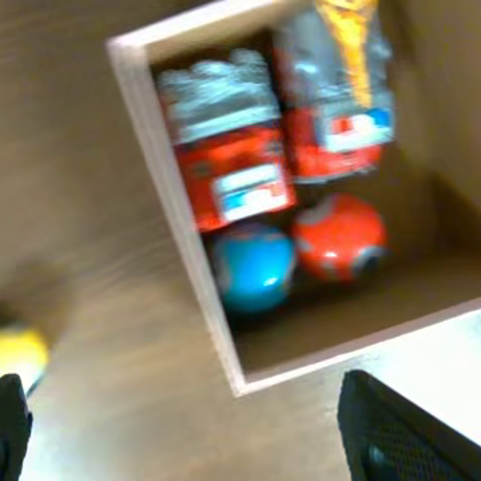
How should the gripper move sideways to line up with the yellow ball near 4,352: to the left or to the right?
Left.
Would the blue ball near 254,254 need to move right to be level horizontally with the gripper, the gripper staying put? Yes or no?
No.
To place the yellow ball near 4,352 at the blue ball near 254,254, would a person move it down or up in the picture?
Up.
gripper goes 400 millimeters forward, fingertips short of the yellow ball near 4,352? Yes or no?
No.
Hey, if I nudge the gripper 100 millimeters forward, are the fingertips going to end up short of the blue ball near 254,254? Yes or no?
Yes.
